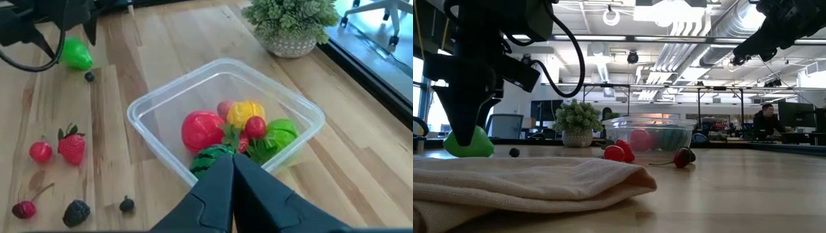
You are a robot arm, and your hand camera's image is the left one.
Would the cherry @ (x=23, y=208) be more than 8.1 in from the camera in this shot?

yes

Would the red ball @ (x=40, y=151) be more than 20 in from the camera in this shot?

no

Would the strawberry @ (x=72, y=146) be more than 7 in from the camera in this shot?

yes

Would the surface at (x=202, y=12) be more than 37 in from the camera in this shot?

no

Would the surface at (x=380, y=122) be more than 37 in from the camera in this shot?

no

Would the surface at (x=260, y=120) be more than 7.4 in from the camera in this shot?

yes

